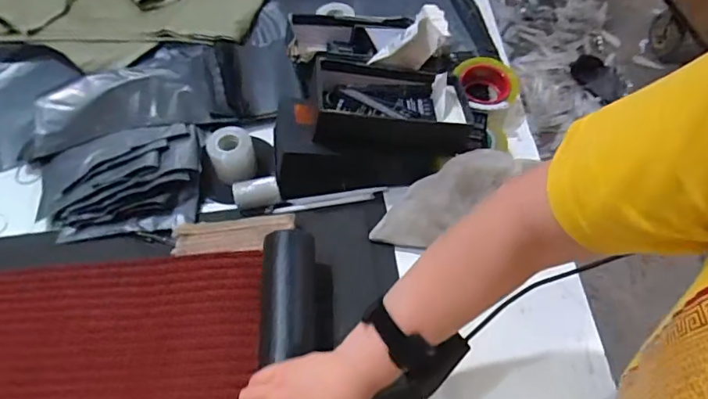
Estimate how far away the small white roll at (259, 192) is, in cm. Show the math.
Edge pixels: (233, 197), (278, 189)
Real size ≈ 6.9 cm
Apparent size = √((278 - 233)² + (197 - 189)²) = 46 px
Focal length ≈ 480 px
Depth = focal length · real size / apparent size = 480 · 6.9 / 46 = 72.0 cm
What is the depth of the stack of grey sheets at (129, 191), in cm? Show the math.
Edge pixels: (42, 192), (200, 172)
Real size ≈ 24.2 cm
Apparent size = √((200 - 42)² + (192 - 172)²) = 159 px
Depth = focal length · real size / apparent size = 480 · 24.2 / 159 = 73.1 cm
